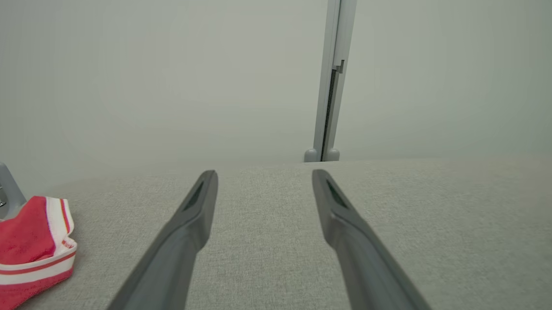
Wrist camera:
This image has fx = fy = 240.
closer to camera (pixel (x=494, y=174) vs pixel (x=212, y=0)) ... pixel (x=494, y=174)
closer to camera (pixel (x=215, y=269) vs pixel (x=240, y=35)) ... pixel (x=215, y=269)
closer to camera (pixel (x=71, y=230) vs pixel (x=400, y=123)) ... pixel (x=71, y=230)
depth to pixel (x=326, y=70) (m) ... 0.664
